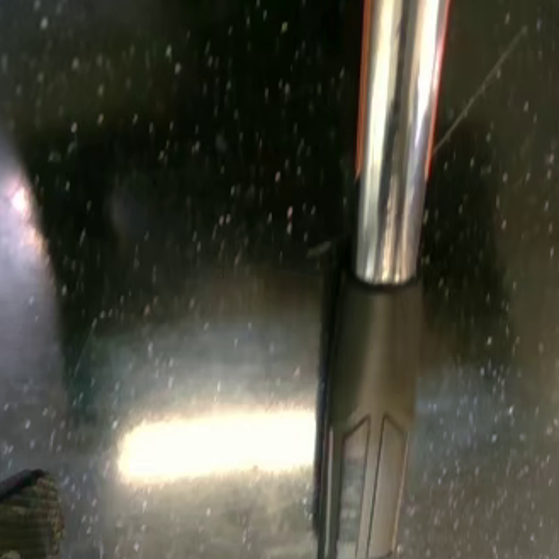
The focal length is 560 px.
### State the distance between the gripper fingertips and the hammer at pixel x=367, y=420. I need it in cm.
1.9

